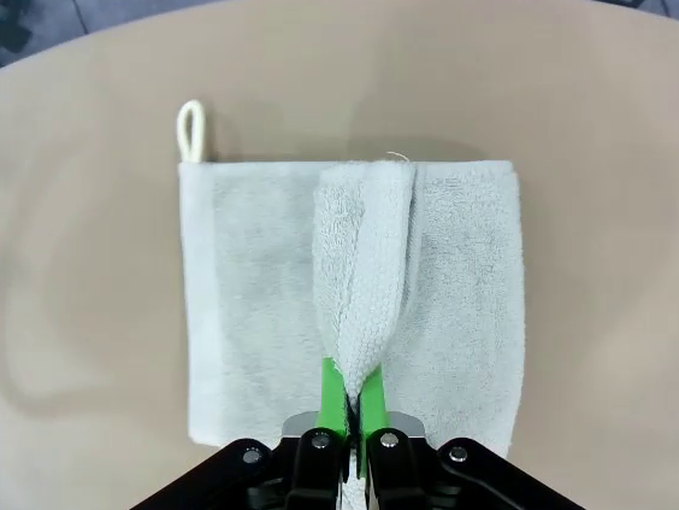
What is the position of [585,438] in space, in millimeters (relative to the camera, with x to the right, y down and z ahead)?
(166, 123, 244)

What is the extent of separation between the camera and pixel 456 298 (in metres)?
0.205

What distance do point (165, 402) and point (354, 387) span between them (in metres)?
0.189

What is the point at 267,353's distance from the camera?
249 mm

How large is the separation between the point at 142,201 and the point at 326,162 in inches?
4.59

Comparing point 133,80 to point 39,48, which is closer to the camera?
point 133,80

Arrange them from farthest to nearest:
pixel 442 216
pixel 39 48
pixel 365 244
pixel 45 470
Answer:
pixel 39 48, pixel 45 470, pixel 442 216, pixel 365 244

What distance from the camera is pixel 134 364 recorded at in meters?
0.266

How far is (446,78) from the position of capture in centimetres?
22.4

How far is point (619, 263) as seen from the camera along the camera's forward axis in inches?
8.93

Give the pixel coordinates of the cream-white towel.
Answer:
(353, 292)

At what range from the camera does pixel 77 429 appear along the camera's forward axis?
282 mm

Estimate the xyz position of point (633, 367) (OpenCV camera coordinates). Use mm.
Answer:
(193, 72, 234)

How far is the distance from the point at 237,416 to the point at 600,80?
0.994 ft

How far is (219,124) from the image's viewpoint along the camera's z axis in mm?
239

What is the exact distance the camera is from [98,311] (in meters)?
0.263

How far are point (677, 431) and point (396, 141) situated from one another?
0.293 m

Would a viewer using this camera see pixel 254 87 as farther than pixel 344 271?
Yes
